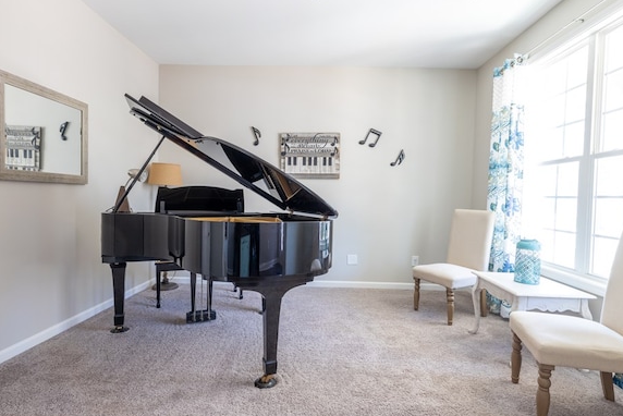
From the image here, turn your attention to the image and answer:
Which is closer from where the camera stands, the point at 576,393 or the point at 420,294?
the point at 576,393

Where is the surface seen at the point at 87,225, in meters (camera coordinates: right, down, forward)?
(-1.92, 0.15, 2.75)

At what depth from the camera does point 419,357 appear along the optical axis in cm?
218

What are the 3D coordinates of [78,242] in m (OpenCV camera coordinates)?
(-1.92, 0.28, 2.66)

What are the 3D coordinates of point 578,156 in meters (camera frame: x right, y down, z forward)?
(1.98, -0.38, 2.38)

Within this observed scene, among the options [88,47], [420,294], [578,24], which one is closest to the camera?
[578,24]

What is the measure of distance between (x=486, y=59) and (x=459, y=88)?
384mm

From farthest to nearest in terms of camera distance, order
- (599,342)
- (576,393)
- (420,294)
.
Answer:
(420,294) → (576,393) → (599,342)

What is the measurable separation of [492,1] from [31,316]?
4.08 meters

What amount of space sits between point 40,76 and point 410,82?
11.3 ft

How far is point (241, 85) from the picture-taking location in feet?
12.6

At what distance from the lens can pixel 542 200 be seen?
281 centimetres

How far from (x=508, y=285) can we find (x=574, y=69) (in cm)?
178

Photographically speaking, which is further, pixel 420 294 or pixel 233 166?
pixel 420 294

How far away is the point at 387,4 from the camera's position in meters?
2.54

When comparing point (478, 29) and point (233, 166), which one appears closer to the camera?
point (233, 166)

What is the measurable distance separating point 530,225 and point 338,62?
2585 mm

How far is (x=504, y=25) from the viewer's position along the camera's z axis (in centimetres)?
283

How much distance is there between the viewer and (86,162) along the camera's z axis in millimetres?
2707

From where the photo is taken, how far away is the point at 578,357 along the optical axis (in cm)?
144

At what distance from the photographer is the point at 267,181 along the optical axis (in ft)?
7.84

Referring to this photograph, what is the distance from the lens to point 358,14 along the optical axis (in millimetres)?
2682

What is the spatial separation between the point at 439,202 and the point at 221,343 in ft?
9.31
